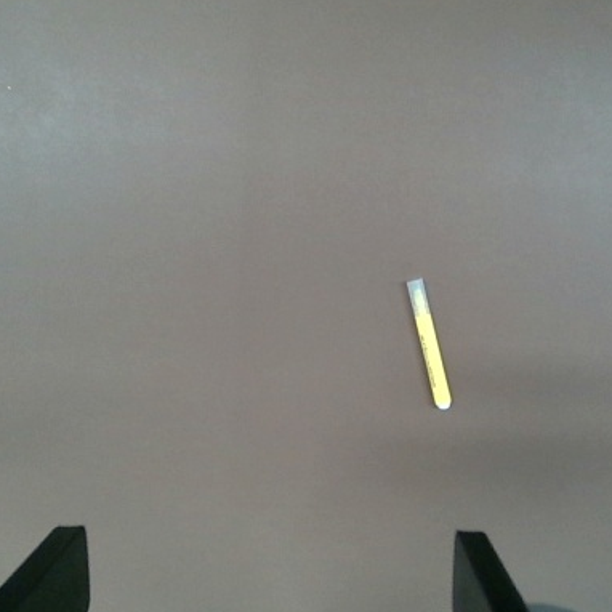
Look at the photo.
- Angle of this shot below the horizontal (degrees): 82
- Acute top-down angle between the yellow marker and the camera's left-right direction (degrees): 75
